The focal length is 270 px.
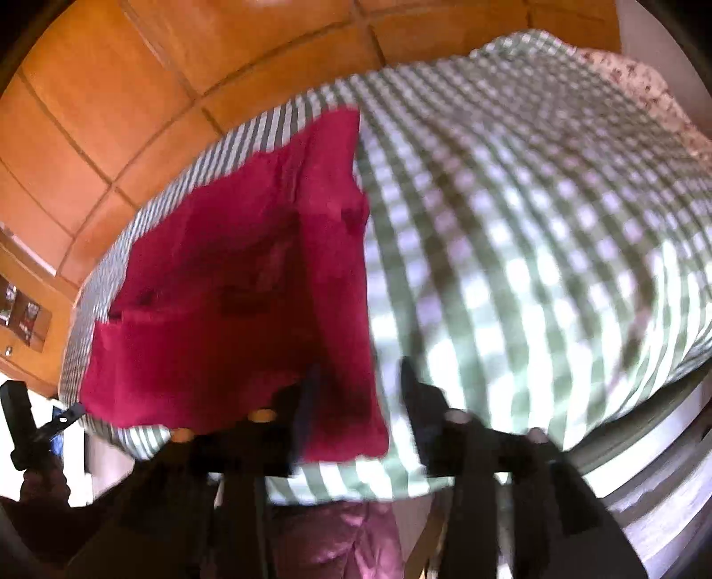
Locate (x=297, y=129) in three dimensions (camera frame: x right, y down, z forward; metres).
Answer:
(-0.094, -0.276, 0.379)

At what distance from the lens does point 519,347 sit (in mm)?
129

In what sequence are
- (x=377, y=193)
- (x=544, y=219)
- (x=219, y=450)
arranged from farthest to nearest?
(x=377, y=193), (x=544, y=219), (x=219, y=450)

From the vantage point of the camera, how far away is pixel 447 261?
0.161m

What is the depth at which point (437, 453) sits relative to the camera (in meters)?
0.072

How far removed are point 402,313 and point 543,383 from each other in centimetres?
9.6

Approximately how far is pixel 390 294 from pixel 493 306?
2.55 inches

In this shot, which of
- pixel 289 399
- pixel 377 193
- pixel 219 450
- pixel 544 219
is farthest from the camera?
pixel 377 193

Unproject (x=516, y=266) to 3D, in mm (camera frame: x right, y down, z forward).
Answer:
(95, -19, 141)

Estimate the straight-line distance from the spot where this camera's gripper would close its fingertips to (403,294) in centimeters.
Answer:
6.3

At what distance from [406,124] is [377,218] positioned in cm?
16.0

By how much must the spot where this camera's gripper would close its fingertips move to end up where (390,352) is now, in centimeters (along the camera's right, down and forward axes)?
(2.0, -0.5, 3.0)

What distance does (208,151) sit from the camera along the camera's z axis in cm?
50.2

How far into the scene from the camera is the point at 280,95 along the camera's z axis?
0.457 meters

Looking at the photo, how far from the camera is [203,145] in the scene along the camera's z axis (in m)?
0.521

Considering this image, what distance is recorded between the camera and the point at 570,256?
0.442 ft

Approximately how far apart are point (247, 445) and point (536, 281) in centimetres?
16.3

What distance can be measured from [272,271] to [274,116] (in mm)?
426

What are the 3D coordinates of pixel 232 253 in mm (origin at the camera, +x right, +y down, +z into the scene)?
(-120, -45, 246)

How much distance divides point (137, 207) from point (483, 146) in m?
0.899

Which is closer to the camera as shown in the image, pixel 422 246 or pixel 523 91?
pixel 422 246

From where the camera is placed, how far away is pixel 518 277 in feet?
0.454

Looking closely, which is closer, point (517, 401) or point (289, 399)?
point (289, 399)

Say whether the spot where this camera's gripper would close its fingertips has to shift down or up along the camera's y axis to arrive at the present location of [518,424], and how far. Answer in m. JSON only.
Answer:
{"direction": "down", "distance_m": 0.035}

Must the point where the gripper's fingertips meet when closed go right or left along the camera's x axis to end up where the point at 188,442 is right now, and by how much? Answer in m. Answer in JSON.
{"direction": "left", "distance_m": 0.052}

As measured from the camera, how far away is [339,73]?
0.430 metres

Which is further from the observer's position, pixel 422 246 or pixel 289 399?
pixel 422 246
